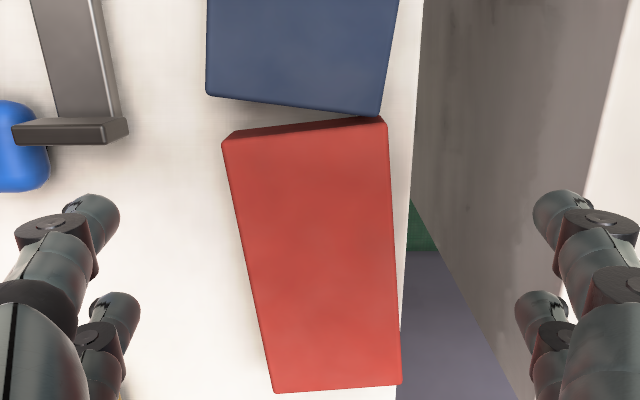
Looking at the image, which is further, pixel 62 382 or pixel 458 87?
pixel 458 87

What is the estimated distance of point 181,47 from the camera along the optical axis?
199 mm

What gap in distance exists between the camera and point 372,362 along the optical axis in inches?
9.17

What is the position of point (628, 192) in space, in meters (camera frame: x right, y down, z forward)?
(0.139, -0.003, 0.180)

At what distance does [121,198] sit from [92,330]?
126 mm

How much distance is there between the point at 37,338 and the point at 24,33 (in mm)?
201

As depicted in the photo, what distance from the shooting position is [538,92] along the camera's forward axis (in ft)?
0.721

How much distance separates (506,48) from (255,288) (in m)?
0.219

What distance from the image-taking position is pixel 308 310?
221 millimetres

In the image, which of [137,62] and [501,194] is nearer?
[137,62]

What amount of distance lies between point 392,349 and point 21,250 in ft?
0.623

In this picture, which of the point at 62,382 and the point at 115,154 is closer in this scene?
the point at 62,382

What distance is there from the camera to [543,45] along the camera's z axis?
8.44 inches

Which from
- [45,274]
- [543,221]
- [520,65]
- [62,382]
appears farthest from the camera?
[520,65]

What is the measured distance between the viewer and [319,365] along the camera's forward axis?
0.235 m

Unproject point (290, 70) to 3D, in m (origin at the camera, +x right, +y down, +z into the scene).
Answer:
(-0.013, -0.056, 0.173)

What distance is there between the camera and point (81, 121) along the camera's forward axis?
0.188m

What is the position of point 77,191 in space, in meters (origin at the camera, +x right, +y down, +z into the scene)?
(-0.139, -0.005, 0.228)

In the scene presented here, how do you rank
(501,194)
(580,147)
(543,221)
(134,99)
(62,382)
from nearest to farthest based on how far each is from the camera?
1. (62,382)
2. (543,221)
3. (580,147)
4. (134,99)
5. (501,194)

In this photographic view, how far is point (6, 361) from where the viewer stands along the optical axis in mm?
56

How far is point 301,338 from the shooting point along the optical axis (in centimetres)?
22.8

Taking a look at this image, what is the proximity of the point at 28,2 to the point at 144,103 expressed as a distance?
6.9 cm

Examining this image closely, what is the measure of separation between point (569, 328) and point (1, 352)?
0.135 metres
